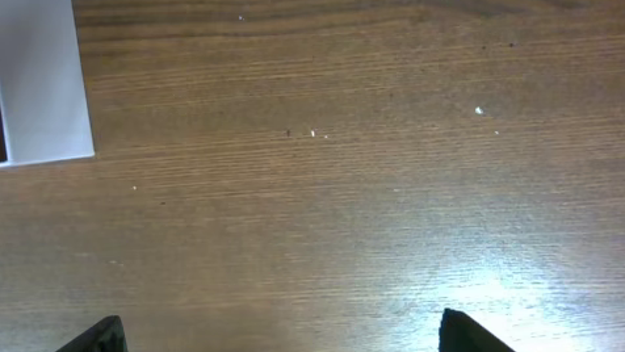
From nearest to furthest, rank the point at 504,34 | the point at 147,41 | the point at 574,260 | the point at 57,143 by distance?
the point at 57,143 < the point at 147,41 < the point at 504,34 < the point at 574,260

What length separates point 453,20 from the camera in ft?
0.93

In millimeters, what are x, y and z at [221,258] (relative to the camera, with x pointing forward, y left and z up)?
(286, 63, -56)

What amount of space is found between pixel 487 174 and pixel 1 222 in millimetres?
332

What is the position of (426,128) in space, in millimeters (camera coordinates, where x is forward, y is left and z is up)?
(289, -73, 31)

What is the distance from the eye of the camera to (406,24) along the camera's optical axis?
281 mm

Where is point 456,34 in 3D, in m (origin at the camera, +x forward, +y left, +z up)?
(0.285, -0.091, 0.090)

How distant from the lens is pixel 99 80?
10.52 inches

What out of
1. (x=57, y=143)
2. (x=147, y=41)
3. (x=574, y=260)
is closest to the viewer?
(x=57, y=143)

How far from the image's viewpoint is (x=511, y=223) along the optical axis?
301 millimetres

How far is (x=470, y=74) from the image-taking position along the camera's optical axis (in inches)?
11.34

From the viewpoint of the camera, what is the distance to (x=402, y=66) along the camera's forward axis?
28.4 cm

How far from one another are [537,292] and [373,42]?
0.669ft

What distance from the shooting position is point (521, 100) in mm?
293

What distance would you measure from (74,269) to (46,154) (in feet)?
0.34

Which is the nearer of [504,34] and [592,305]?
[504,34]

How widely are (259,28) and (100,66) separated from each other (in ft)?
0.35

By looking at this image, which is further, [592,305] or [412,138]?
[592,305]

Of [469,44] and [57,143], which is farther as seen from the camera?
[469,44]

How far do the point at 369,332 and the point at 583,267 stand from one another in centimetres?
15.2

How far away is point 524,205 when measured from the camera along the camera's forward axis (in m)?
0.30

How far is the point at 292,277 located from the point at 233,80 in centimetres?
13.8

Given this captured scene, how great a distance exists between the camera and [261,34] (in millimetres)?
274
